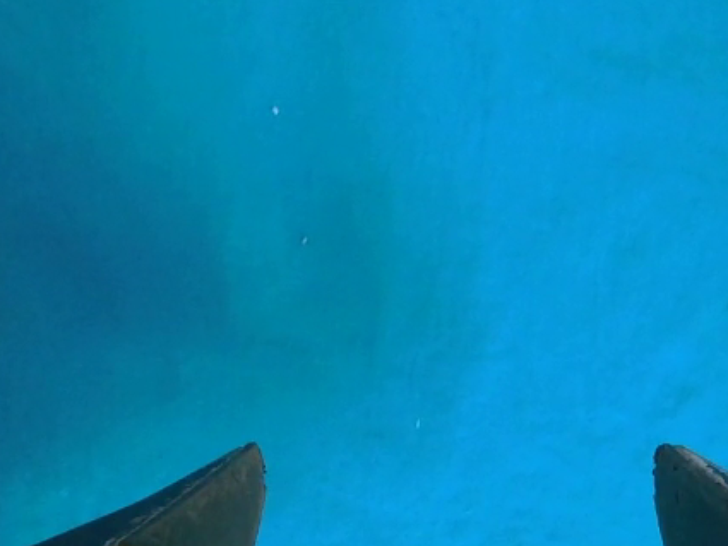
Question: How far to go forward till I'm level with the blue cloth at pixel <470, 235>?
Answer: 3.1 inches.

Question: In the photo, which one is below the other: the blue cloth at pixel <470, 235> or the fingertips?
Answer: The fingertips.

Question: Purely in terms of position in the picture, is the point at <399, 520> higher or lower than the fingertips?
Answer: Lower.

